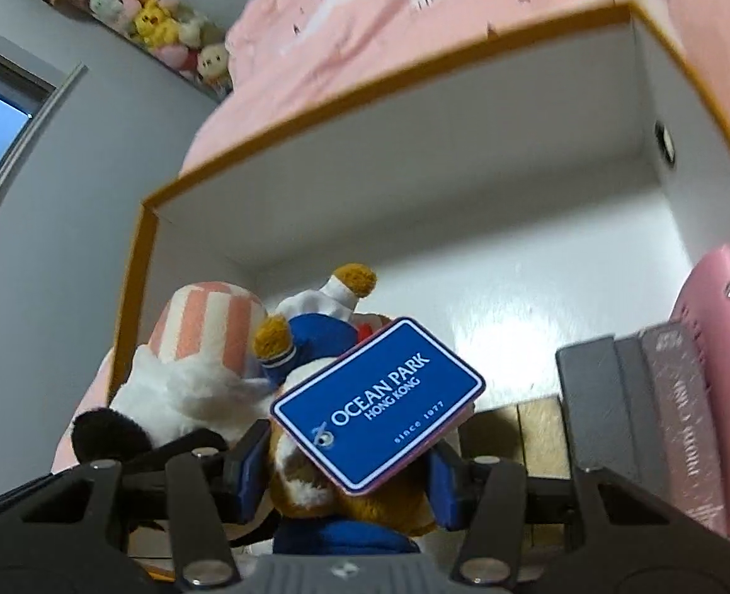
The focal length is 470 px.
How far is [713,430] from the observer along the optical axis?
135 mm

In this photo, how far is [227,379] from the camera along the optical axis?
6.49 inches

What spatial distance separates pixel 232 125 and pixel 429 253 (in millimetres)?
454

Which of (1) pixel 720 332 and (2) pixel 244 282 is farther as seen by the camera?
(2) pixel 244 282

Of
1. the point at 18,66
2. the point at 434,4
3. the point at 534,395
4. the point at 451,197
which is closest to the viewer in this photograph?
the point at 534,395

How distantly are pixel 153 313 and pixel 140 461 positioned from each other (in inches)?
5.30

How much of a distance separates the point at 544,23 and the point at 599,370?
146 mm

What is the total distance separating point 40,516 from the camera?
0.06 metres

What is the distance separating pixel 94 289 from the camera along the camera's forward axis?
4.226 feet

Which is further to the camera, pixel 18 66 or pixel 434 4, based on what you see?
pixel 18 66

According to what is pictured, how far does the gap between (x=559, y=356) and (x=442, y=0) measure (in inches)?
12.36

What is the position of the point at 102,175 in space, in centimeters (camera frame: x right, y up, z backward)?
(-88.1, 42.3, -138.7)

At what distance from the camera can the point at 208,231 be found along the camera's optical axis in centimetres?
30.0

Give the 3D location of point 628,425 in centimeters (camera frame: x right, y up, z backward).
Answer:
(9.2, -4.3, -14.2)

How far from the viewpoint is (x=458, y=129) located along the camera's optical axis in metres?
0.23

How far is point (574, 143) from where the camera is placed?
0.774 feet

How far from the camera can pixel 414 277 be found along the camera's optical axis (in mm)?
291

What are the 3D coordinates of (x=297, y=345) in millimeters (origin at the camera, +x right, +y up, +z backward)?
(-25, -18, -172)

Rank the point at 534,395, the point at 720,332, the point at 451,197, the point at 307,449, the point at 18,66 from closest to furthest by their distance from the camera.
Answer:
the point at 307,449, the point at 720,332, the point at 534,395, the point at 451,197, the point at 18,66

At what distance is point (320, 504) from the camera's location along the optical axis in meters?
0.11

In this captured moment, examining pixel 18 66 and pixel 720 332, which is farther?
pixel 18 66

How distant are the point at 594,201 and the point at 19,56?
190.1cm

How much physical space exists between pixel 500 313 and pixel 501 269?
0.03m
